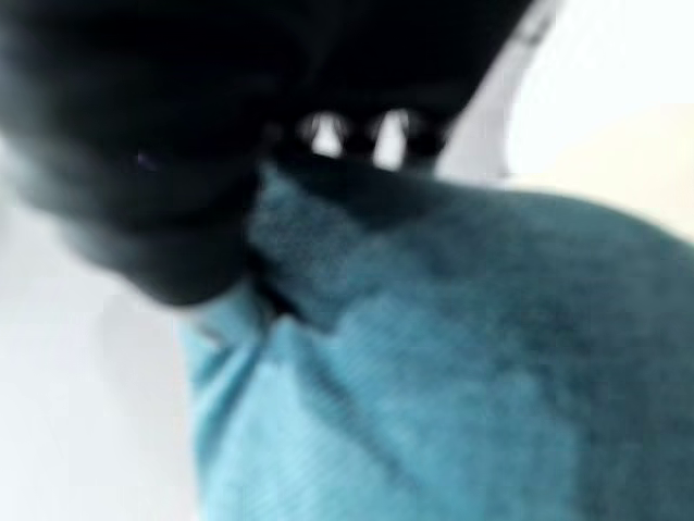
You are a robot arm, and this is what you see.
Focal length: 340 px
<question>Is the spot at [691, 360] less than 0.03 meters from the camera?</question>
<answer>No.</answer>
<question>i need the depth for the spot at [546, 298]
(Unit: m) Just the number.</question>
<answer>0.077</answer>
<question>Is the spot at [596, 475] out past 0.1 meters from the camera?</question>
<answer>No.</answer>
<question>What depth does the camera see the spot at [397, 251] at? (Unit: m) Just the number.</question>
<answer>0.082</answer>
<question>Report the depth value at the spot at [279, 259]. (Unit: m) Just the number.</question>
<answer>0.087</answer>
